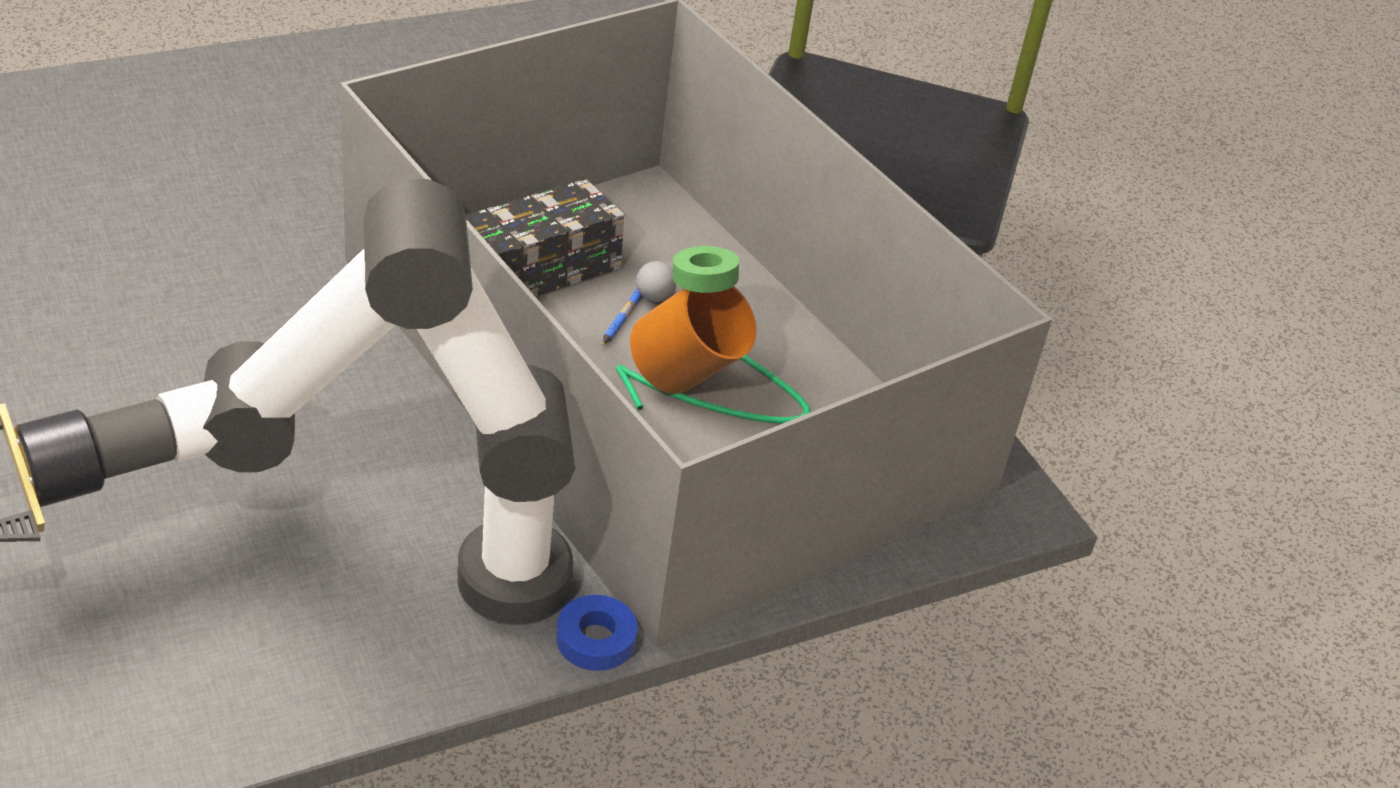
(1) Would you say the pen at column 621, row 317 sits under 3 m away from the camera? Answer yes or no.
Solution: yes
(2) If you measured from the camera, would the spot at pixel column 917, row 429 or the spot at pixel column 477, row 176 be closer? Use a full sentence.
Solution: When the spot at pixel column 917, row 429 and the spot at pixel column 477, row 176 are compared by distance to the camera, the closer is the spot at pixel column 917, row 429.
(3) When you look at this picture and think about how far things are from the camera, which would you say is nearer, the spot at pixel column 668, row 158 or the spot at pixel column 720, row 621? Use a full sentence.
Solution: Looking at the spot at pixel column 668, row 158 and the spot at pixel column 720, row 621, what sits nearer the lens is the spot at pixel column 720, row 621.
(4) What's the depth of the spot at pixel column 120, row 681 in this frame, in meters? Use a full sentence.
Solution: The z-distance from the camera to the spot at pixel column 120, row 681 is 1.46 m.
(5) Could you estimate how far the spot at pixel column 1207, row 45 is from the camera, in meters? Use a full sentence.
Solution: The spot at pixel column 1207, row 45 sits 4.15 m from the camera.
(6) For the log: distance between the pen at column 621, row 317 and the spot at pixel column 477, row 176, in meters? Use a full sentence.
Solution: The direct distance between the pen at column 621, row 317 and the spot at pixel column 477, row 176 works out to 0.23 m.
